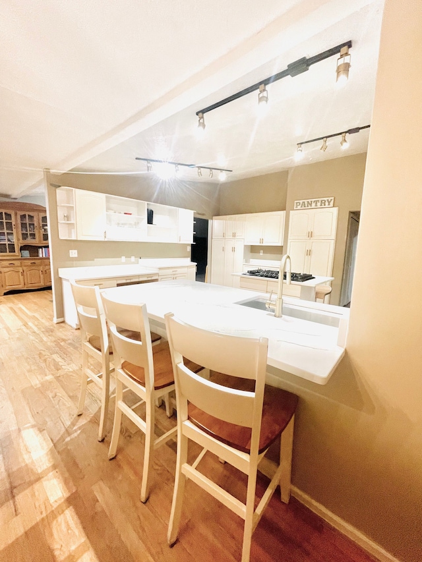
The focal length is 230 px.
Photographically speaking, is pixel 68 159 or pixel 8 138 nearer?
pixel 8 138

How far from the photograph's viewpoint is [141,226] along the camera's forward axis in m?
4.62

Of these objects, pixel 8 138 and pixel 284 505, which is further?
pixel 8 138

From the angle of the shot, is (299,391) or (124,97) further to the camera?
(124,97)

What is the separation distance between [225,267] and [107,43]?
4.82 m

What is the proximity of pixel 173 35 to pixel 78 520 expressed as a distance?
259cm

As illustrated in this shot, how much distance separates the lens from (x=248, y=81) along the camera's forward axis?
176cm

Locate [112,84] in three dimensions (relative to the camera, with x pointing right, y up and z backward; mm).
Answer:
(-690, 1381, -1601)

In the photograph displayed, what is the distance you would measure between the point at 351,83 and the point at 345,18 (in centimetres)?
77

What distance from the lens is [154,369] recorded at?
142 cm

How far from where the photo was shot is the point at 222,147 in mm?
3238

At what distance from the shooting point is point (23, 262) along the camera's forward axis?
583 cm

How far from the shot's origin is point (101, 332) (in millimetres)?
1509

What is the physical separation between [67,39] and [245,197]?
4.85 metres

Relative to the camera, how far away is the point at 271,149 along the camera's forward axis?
3461mm

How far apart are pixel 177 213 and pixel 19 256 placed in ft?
14.0

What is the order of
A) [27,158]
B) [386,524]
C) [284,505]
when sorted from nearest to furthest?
[386,524] < [284,505] < [27,158]

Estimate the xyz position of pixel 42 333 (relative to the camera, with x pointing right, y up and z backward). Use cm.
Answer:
(-255, -80, -346)

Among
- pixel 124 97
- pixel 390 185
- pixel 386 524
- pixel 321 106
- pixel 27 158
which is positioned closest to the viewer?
pixel 390 185

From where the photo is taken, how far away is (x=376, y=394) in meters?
0.98

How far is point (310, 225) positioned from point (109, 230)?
12.7 feet

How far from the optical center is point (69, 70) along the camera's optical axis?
4.83 ft

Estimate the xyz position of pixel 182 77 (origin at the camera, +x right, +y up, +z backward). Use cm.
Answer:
(-19, 137, -154)
